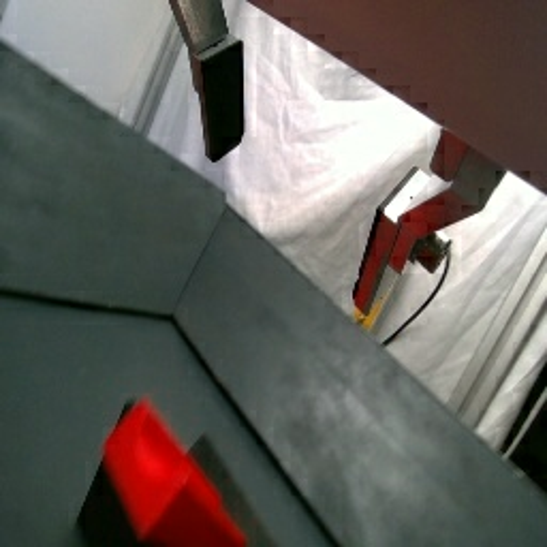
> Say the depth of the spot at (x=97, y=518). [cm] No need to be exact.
The distance between the lens and the spot at (x=97, y=518) is 21 cm.
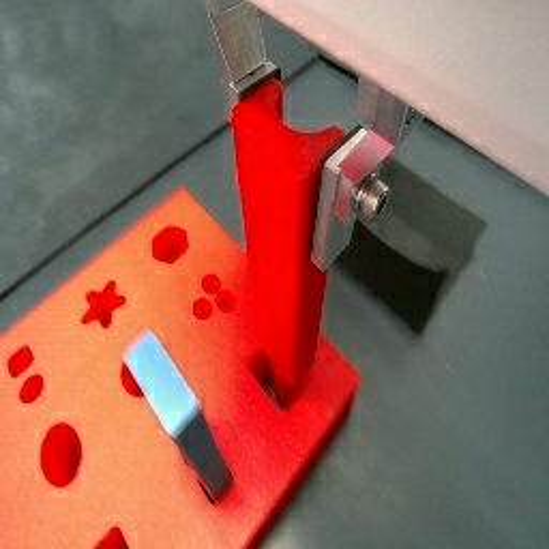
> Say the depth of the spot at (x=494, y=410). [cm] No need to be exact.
The distance between the lens and the spot at (x=494, y=410) is 28 cm.
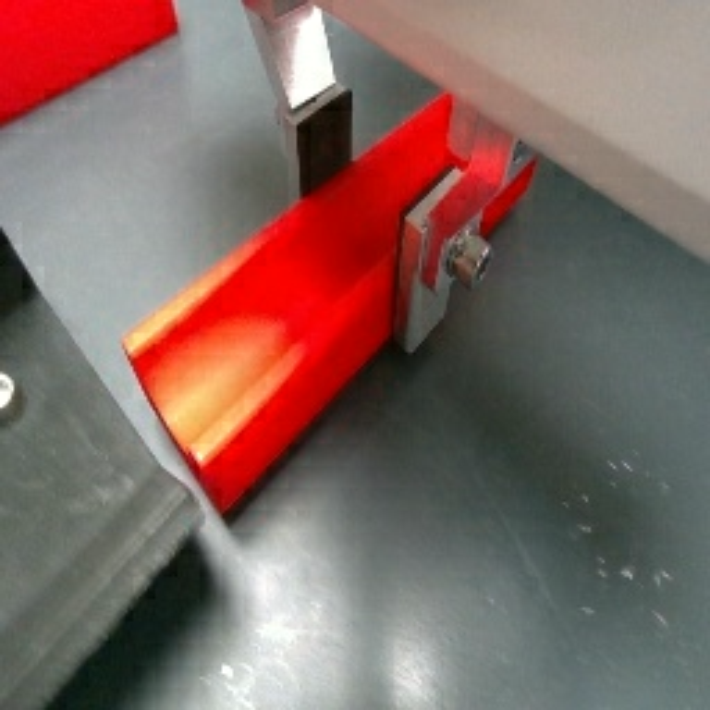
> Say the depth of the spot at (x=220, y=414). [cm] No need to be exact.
The distance between the lens and the spot at (x=220, y=414) is 12 cm.
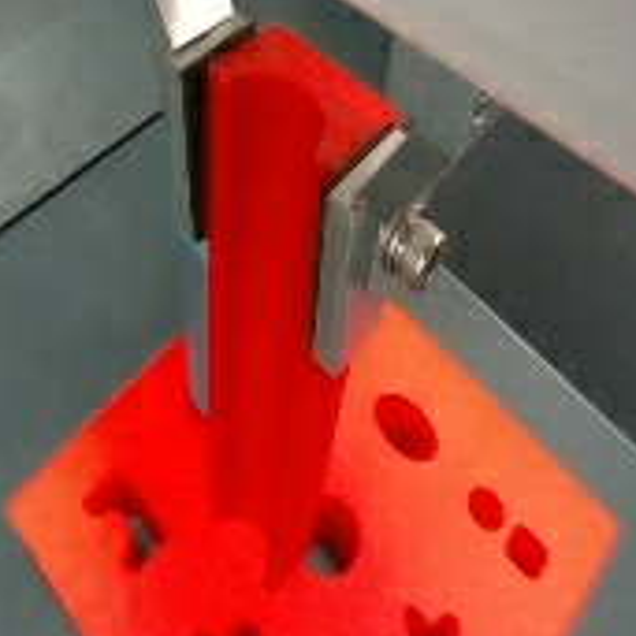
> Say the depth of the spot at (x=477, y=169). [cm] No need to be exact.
The distance between the lens and the spot at (x=477, y=169) is 42 cm.
